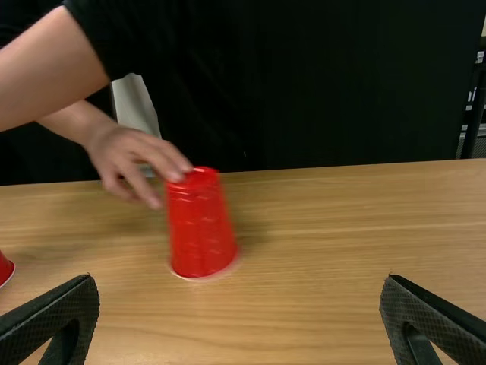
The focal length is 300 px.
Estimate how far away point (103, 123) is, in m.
0.424
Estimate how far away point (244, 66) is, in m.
0.614
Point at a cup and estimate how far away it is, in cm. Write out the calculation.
Location: (203, 242)
Edge pixels: (198, 167), (205, 277)
Apparent span = sqrt((205 - 198)^2 + (277 - 167)^2) = 110 px
Real span ≈ 13.4 cm
Distance from the camera = focal length * real span / apparent span = 300 * 13.4 / 110 = 36.5 cm
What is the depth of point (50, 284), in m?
0.366
